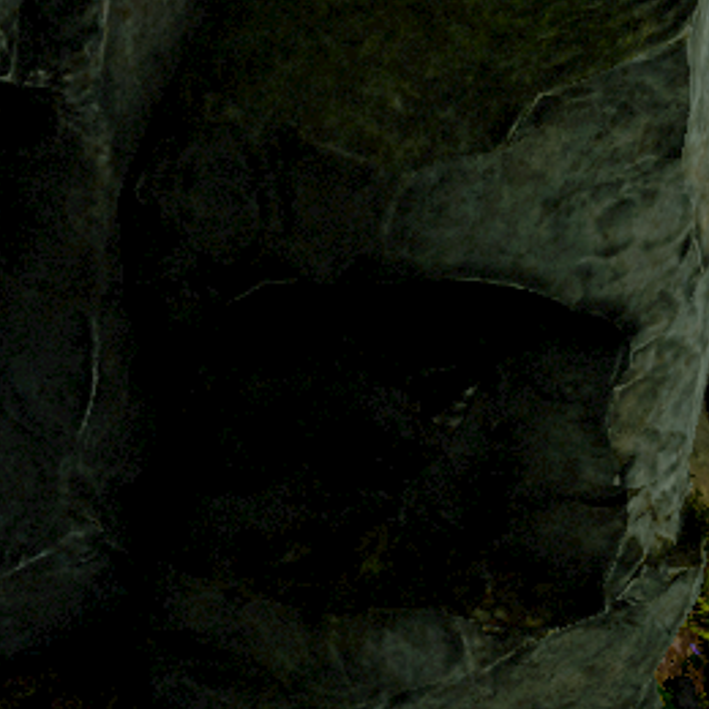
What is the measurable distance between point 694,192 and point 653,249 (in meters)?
0.22

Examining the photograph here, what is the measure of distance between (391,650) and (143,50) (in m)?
2.58

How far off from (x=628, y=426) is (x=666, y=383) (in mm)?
232

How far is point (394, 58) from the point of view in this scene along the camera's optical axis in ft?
10.1

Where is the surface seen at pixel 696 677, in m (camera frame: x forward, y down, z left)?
(6.34, 2.36, -2.42)

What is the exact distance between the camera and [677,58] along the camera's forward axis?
9.85 feet

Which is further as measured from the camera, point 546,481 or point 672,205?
point 546,481

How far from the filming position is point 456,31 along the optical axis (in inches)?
120

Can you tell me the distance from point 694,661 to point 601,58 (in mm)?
4964

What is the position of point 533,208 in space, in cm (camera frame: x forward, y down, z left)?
(315, -44, -56)

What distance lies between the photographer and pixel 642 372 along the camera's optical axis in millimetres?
3736

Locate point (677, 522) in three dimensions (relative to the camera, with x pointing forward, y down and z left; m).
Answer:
(4.09, 0.79, -1.42)

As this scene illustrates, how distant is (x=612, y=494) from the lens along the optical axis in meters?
3.81

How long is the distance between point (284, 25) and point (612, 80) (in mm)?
1057

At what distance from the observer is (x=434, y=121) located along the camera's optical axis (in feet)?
9.82

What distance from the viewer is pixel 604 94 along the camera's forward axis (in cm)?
300

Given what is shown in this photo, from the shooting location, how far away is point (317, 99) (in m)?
3.09

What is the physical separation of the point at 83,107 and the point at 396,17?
3.44 feet

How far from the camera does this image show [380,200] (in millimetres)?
3031
